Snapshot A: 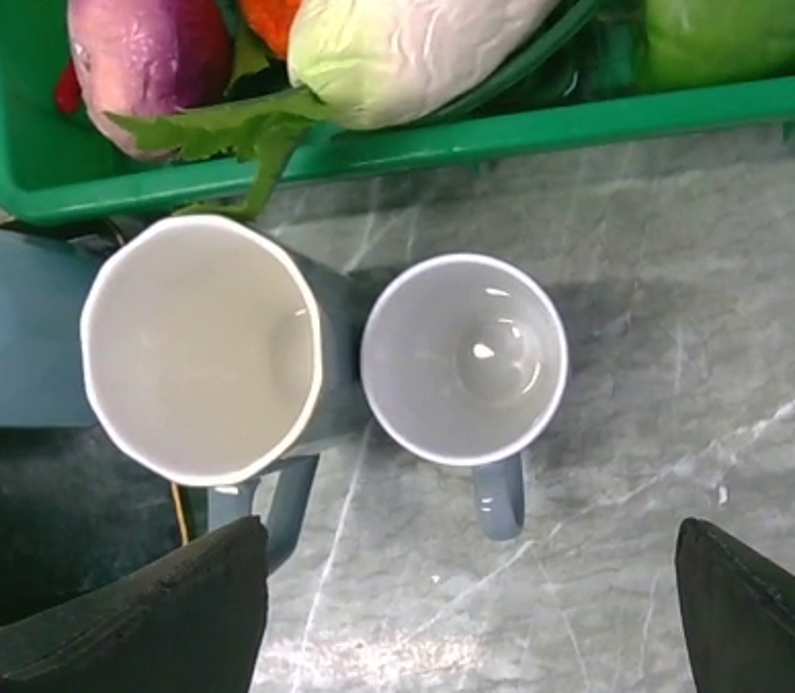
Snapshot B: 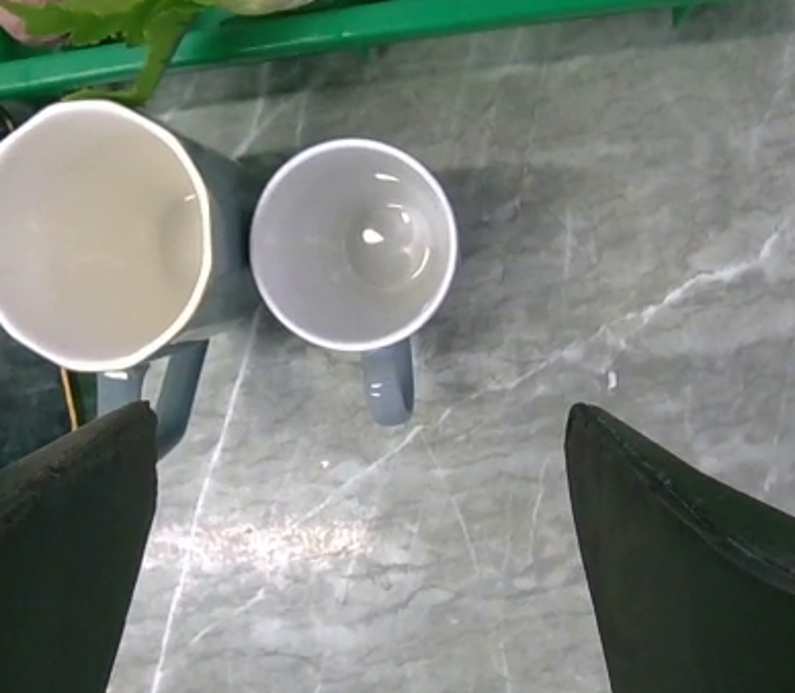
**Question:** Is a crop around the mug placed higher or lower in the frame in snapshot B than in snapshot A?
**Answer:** Higher

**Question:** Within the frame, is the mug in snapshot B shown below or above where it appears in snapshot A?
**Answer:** Above

